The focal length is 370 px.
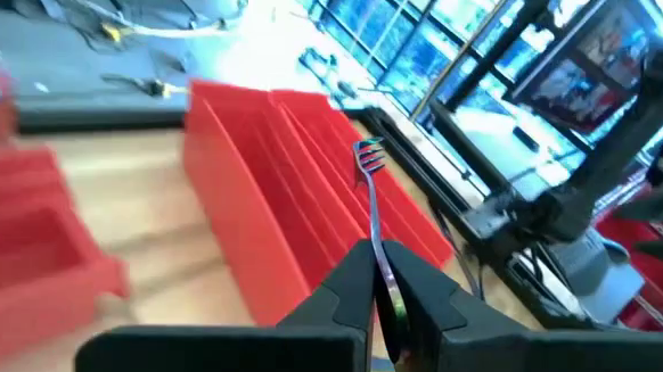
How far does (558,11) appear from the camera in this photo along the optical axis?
99.3cm

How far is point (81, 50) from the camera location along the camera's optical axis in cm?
203.5

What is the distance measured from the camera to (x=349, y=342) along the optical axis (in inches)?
1.36

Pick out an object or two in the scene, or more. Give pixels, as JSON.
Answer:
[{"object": "thin fork", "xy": [374, 217]}]

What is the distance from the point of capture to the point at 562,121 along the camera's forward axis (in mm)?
1093

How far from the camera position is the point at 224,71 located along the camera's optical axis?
2.658m

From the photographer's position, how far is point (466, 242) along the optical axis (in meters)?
0.652

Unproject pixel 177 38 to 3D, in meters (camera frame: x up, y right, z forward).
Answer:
(1.050, -1.096, 2.630)

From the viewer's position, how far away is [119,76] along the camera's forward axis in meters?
2.047

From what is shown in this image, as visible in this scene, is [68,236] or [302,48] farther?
[302,48]

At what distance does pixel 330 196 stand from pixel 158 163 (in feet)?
0.682

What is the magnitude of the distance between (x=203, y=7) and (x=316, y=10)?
48.64 inches

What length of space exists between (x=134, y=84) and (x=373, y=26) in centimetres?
228.7

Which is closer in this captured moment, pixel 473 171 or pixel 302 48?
pixel 473 171

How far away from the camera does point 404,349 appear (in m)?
0.070

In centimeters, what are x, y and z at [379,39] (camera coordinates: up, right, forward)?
(138.9, 45.8, 350.7)

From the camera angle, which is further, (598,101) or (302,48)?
(302,48)

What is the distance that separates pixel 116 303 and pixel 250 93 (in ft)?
0.859
